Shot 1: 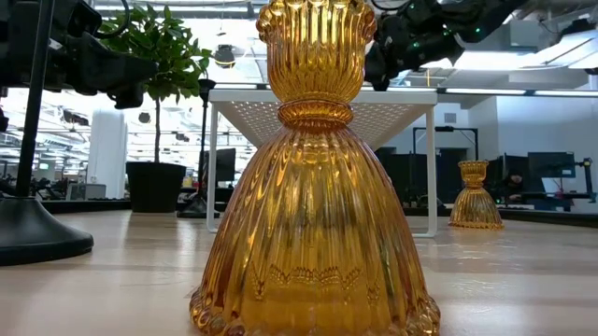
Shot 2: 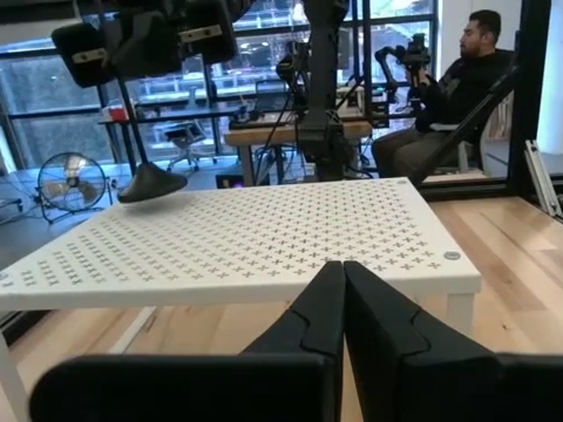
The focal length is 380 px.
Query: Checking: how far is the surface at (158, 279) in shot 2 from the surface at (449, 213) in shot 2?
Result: Close to 59 centimetres.
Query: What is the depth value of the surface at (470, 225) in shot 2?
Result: The depth is 63 centimetres.
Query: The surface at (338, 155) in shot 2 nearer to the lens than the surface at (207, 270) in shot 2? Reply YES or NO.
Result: NO
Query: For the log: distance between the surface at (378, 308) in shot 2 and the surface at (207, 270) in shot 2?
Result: Just about 20 centimetres.
